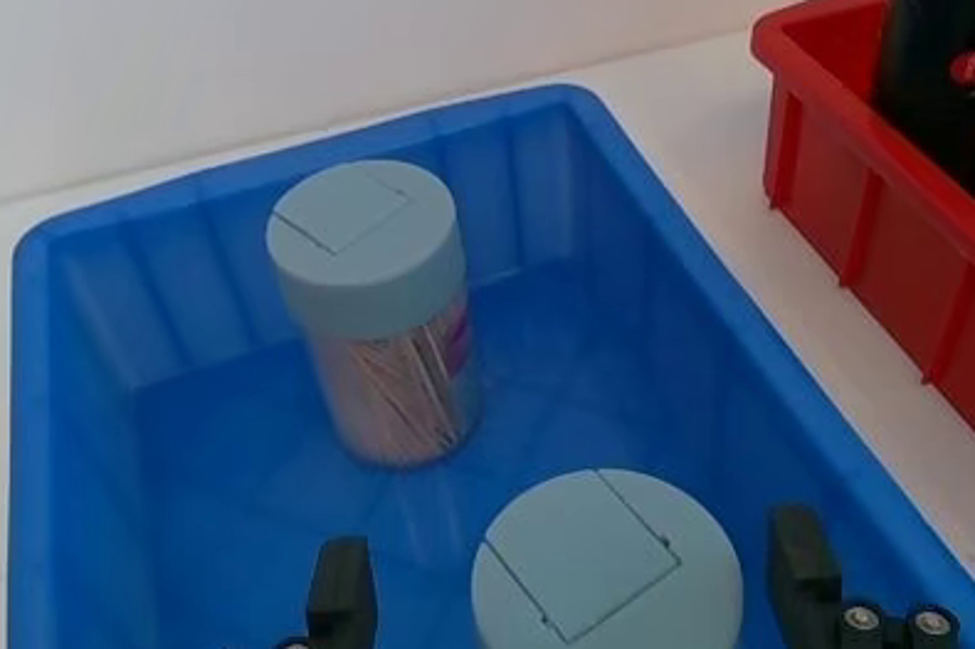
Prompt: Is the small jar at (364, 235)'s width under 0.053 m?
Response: yes

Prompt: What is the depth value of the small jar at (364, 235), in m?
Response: 0.242 m

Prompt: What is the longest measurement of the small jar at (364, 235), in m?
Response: 0.087 m

